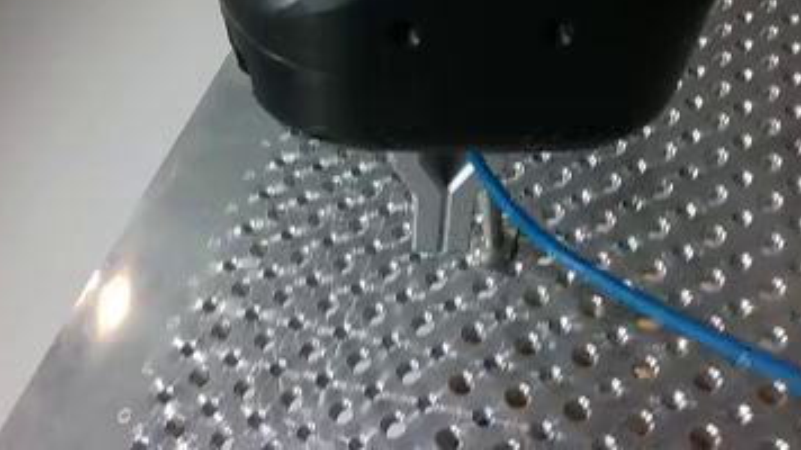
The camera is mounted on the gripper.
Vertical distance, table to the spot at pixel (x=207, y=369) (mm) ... 0
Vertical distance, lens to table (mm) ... 237
